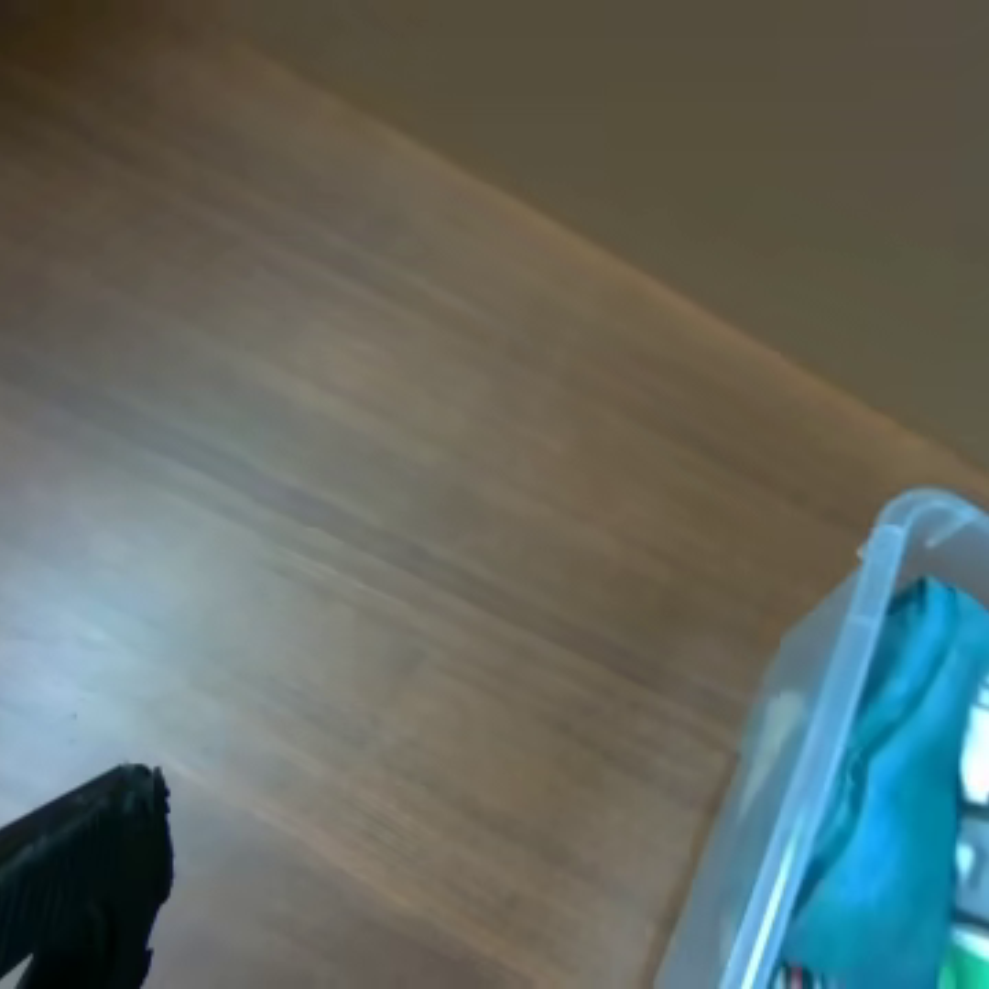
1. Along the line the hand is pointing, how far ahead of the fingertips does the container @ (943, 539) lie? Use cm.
25.5cm from the fingertips.
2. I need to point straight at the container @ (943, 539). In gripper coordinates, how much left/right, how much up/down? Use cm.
Move the gripper 14.1cm to the right and 10.7cm down.
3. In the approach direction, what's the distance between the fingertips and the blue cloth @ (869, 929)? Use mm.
Approximately 150mm.
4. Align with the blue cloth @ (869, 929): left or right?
Right, as far as I can tell.
